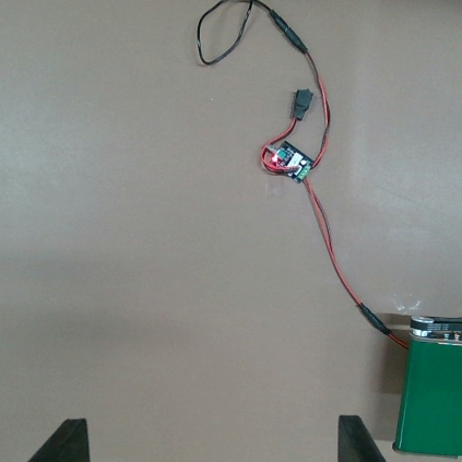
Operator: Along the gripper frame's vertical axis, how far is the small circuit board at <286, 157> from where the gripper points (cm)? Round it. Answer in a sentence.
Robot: The up/down move of the end effector in its own frame that lines it up with the small circuit board at <286, 157> is 17cm up.
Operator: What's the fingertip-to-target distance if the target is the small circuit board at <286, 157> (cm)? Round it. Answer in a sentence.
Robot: Right now, the small circuit board at <286, 157> is 45cm from the gripper tips.
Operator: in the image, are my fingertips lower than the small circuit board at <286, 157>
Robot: Yes.
